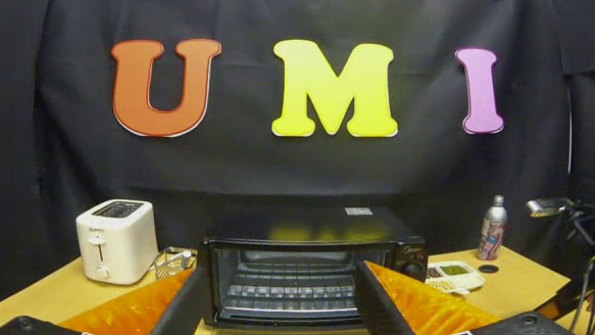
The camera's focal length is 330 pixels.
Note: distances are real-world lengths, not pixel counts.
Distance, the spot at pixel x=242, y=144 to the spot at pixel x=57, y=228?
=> 63.7 centimeters
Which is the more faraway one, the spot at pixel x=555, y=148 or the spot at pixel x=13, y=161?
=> The spot at pixel x=555, y=148
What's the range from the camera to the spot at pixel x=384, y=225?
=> 49.7 centimeters
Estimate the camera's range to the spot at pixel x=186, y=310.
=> 11.5 centimeters
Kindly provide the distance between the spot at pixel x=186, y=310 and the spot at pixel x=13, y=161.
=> 83.7 centimeters
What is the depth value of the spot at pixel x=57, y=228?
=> 76.1 centimeters
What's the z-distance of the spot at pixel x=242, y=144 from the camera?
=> 78.6 centimeters
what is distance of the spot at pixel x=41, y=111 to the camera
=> 68.9 centimeters
